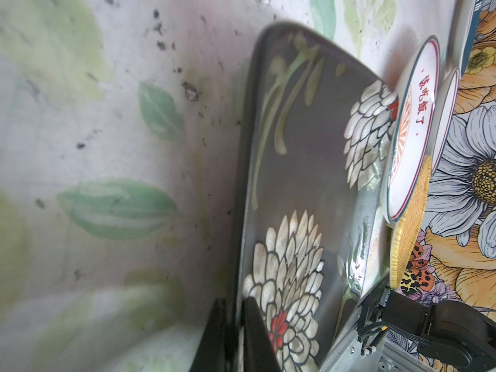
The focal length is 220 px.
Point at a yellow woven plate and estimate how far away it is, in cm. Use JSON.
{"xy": [401, 231], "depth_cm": 32.1}
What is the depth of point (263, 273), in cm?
10.4
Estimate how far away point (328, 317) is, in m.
0.177
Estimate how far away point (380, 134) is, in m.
0.172
